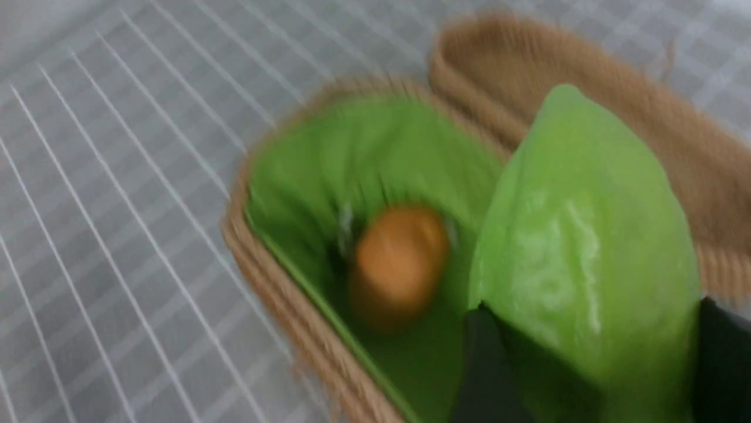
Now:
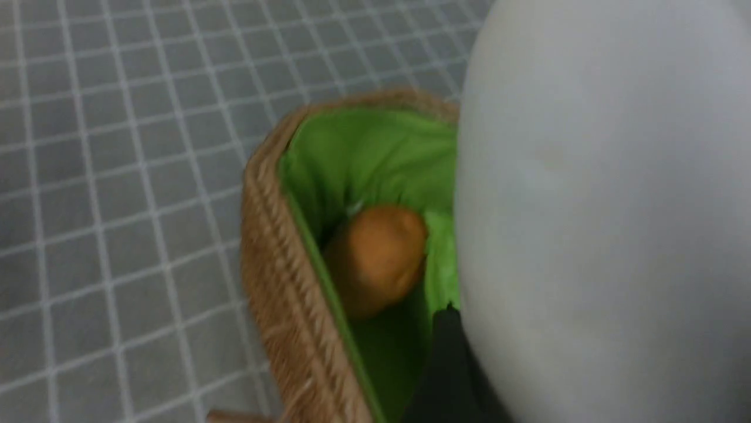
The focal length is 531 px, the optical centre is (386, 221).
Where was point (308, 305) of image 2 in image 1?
[312, 332]
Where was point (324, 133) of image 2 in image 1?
[280, 163]
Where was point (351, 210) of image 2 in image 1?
[343, 217]
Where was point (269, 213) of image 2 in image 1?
[252, 262]
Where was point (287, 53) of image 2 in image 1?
[246, 93]
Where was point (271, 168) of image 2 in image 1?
[239, 220]
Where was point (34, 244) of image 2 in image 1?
[102, 362]
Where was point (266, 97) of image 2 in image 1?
[242, 144]
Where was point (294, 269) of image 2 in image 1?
[290, 304]
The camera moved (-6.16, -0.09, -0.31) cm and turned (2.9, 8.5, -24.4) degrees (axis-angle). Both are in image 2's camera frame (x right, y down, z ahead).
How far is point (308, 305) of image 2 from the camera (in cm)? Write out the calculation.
Same point in image 1: (312, 332)
Lens distortion: small
Corrected for the turn = (312, 332) rotated by (-2.9, -8.5, 24.4) degrees = (183, 305)
Shift in x = 183 − 308 = -125 px
Pixels from centre = 183 − 386 = -203 px
Depth = (focal length × move right − pixels from centre × move ahead) / shift = (531 × (-6.16) − (-203) × (-0.31)) / (-125) = (-3270.96 − 62.93) / (-125) = -3333.89 / (-125) = 26.7 cm
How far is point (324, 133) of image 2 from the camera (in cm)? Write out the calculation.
Same point in image 1: (280, 163)
Lens distortion: small
Corrected for the turn = (280, 163) rotated by (-2.9, -8.5, 24.4) degrees = (228, 131)
Shift in x = 228 − 324 = -96 px
Pixels from centre = 228 − 386 = -158 px
Depth = (focal length × move right − pixels from centre × move ahead) / shift = (531 × (-6.16) − (-158) × (-0.31)) / (-96) = (-3270.96 − 48.98) / (-96) = -3319.94 / (-96) = 34.6 cm
